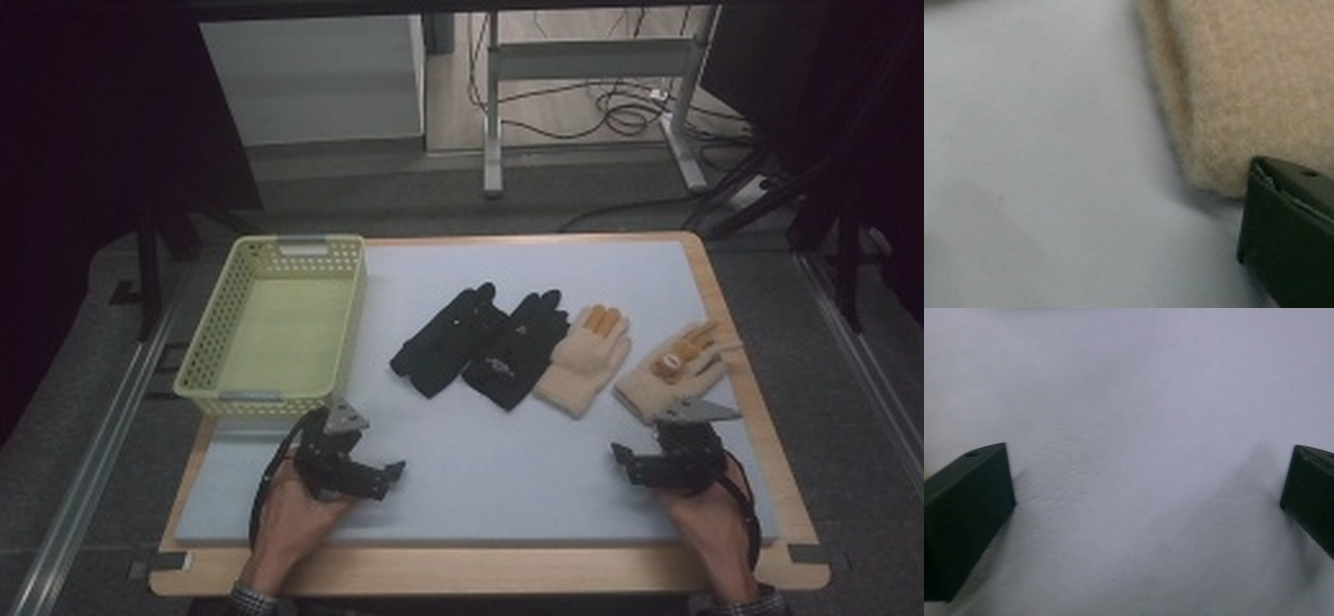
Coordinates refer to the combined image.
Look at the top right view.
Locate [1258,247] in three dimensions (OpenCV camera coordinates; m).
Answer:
(0.021, 0.016, 0.089)

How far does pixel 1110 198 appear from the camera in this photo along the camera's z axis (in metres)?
0.112

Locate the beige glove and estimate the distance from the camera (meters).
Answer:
(1298, 82), 0.108 meters

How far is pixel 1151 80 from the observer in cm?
13.0

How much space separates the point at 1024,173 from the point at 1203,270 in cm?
4.4

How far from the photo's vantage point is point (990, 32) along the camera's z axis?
0.129 m

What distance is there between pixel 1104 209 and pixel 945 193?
0.116 feet

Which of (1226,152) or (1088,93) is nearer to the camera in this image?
(1226,152)

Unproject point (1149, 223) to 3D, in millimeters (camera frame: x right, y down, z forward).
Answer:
(4, 15, 111)

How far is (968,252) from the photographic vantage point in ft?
0.325

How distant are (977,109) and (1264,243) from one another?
2.78 inches

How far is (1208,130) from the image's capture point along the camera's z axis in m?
0.105

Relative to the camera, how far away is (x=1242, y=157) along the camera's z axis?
105mm

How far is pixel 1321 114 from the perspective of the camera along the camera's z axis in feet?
0.350

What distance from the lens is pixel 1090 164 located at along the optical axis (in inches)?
4.52

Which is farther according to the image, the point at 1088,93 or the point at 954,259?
the point at 1088,93
